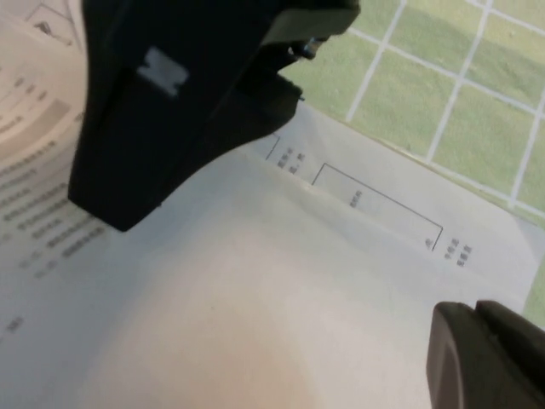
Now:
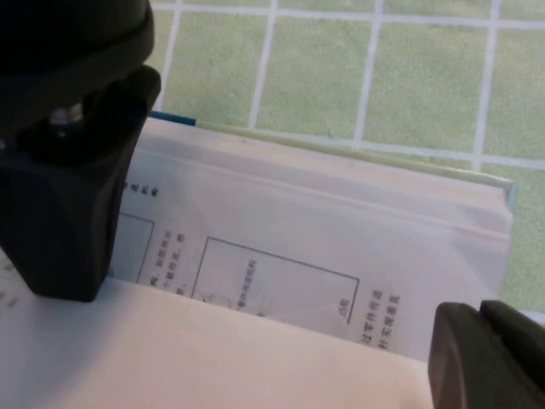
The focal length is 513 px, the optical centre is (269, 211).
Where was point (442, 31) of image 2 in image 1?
[503, 106]
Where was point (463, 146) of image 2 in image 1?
[504, 190]
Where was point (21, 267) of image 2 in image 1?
moved
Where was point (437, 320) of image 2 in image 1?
on the gripper
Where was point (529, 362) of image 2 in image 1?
on the gripper
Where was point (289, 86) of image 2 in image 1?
[384, 102]
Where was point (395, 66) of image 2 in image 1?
[466, 117]
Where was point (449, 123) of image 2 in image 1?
[497, 170]
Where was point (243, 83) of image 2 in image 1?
[348, 86]
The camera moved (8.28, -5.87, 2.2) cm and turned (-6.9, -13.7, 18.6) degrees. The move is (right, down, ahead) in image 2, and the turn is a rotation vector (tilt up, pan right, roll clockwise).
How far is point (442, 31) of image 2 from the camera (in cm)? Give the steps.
Match in image 1: (503, 106)
Lens distortion: small
Without the rotation = (503, 106) rotated by (6.9, 13.7, -18.6) degrees = (617, -87)
Parallax in x = 617 - 442 = 175 px
Pixels from centre = 617 - 269 = 348 px
Depth = (focal length * move right - pixels from centre * move ahead) / parallax = (513 * 8.28 - 348 * 2.2) / 175 = (4247.64 - 765.6) / 175 = 3482.04 / 175 = 19.9 cm
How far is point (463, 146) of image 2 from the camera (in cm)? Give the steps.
Match in image 1: (504, 190)
Lens distortion: small
Without the rotation = (504, 190) rotated by (6.9, 13.7, -18.6) degrees = (645, 10)
Parallax in x = 645 - 463 = 182 px
Pixels from centre = 645 - 269 = 376 px
Depth = (focal length * move right - pixels from centre * move ahead) / parallax = (513 * 8.28 - 376 * 2.2) / 182 = (4247.64 - 827.2) / 182 = 3420.44 / 182 = 18.8 cm
